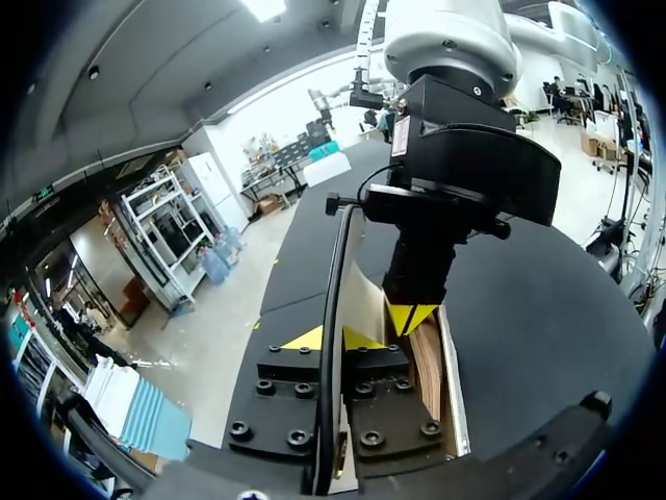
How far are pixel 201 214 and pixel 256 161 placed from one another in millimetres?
1873

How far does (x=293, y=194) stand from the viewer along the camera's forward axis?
4921 mm

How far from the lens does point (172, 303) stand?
2621 mm

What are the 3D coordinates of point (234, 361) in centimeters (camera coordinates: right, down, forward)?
(-79.1, 92.0, 148.1)

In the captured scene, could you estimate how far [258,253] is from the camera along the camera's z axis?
3180mm

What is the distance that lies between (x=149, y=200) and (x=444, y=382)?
3983 mm

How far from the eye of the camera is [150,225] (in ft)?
8.125

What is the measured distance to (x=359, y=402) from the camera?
6.0 centimetres

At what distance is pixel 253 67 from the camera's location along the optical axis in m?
3.435

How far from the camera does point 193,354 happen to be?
1736 millimetres

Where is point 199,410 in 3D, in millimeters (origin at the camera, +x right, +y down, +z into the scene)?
(-1026, 1252, 1105)

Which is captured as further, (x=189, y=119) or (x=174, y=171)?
(x=189, y=119)

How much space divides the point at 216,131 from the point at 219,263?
11.671 feet

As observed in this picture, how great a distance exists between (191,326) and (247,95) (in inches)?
191.18

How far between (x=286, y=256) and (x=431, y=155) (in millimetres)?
653

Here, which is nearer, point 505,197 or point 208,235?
point 505,197

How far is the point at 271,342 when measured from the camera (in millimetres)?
411

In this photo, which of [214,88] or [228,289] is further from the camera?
[214,88]

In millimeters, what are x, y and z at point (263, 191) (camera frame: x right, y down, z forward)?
(-1607, -1322, 4855)

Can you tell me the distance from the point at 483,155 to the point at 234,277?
3140mm

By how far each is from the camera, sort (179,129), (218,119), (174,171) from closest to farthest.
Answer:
1. (174,171)
2. (179,129)
3. (218,119)

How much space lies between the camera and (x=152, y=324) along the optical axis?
263.0 centimetres

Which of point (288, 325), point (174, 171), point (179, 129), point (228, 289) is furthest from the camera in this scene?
point (179, 129)
